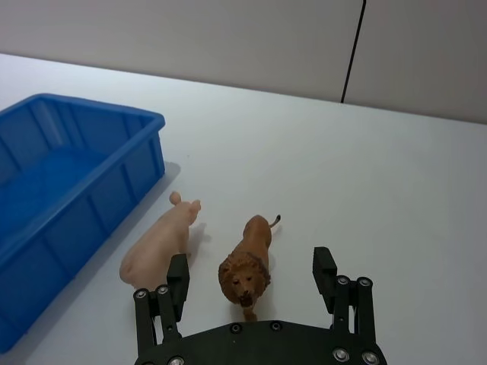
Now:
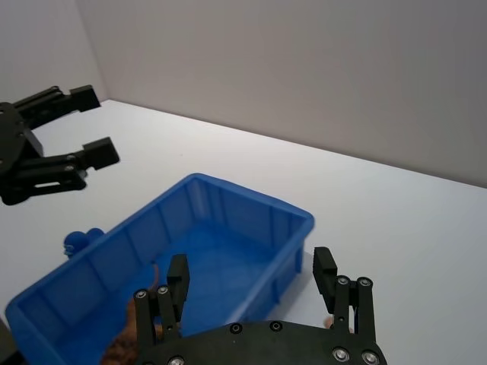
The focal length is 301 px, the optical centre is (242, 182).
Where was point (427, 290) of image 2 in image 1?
[272, 173]
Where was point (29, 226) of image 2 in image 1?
out of view
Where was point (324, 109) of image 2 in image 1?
[187, 37]
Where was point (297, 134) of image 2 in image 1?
[167, 67]
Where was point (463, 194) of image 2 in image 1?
[308, 104]
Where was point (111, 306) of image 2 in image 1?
out of view
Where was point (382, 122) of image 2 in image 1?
[239, 45]
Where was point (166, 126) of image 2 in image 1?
[19, 69]
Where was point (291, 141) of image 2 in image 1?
[161, 76]
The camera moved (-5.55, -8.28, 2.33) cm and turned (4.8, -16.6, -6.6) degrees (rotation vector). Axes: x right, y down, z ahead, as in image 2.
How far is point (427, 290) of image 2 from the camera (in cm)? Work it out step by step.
Same point in image 1: (272, 173)
Lens distortion: small
With the camera's turn undone = (272, 173) rotated by (-4.8, 16.6, 6.6) degrees = (365, 208)
Disparity in y = 208 - 290 = -82 px
Pixels from centre = 208 - 182 = 26 px
Depth = (focal length * move down - pixels from centre * move ahead) / disparity = (301 * (-8.28) - 26 * 2.33) / (-82) = (-2492.28 - 60.58) / (-82) = -2552.86 / (-82) = 31.1 cm
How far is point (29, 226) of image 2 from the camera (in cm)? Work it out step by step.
Same point in image 1: out of view, so can't triangulate
Estimated depth: about 44.9 cm
